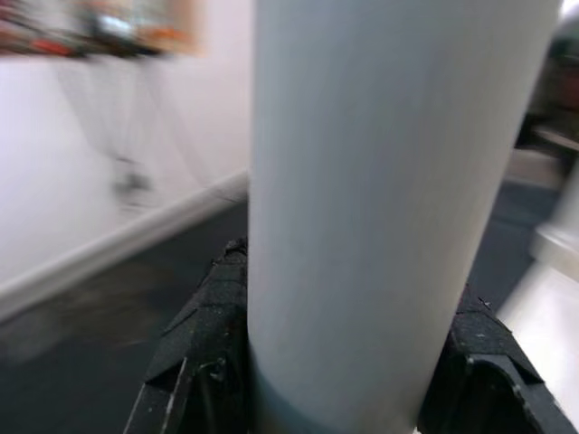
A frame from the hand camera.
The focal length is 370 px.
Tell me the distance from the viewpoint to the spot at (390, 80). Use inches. Close to 1.8 in.
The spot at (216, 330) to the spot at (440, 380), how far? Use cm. ~4.0 cm
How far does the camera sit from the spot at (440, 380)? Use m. It's about 0.065 m away.
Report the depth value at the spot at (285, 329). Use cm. Roughly 5.8 cm from the viewpoint.
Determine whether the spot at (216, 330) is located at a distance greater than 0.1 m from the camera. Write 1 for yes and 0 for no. 0
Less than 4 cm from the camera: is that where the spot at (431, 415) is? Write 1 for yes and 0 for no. 0
